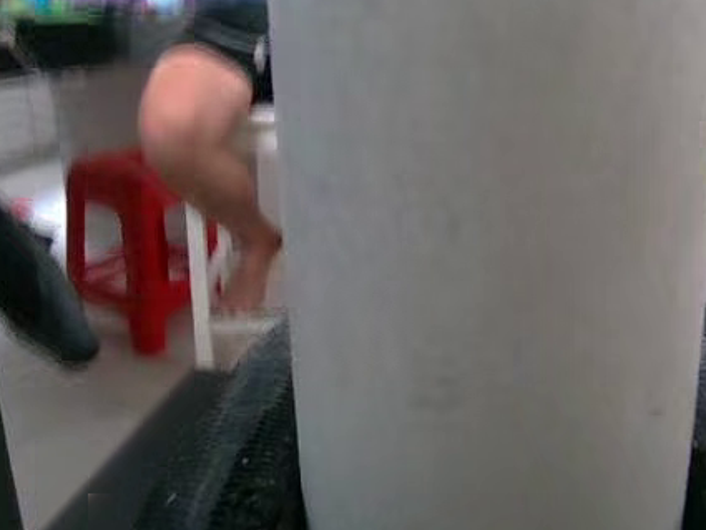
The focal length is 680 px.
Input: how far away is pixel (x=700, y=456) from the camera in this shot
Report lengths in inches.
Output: 2.4 inches
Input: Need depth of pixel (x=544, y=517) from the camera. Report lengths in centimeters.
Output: 5.4 centimeters
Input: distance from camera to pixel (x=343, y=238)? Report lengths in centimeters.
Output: 5.6 centimeters
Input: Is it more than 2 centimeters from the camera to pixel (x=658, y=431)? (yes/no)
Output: Yes
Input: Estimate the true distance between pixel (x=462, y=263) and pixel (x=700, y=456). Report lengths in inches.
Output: 1.2 inches
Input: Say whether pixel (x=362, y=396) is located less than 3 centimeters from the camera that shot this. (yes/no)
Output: No
